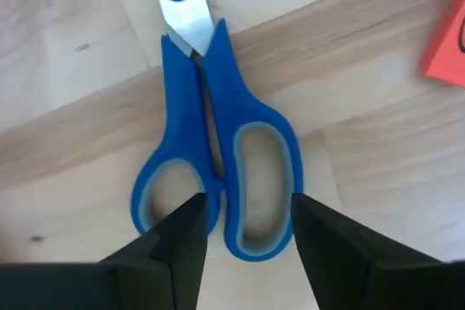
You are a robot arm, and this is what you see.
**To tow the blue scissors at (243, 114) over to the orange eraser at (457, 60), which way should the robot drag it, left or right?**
right

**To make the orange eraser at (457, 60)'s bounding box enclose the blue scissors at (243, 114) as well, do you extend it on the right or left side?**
left

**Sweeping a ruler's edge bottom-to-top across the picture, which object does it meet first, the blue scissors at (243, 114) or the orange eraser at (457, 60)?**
the blue scissors

